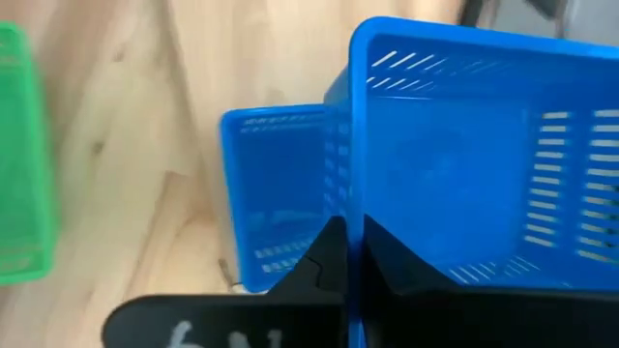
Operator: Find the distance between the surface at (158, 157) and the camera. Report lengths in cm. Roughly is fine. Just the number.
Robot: 27
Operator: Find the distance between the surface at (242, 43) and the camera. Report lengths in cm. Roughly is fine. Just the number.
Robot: 25
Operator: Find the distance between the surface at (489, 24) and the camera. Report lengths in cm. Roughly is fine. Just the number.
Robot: 38
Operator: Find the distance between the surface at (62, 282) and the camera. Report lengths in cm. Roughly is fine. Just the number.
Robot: 24
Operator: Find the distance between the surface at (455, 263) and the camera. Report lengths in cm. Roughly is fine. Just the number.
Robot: 20
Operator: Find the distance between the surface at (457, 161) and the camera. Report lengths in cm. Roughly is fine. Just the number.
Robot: 19
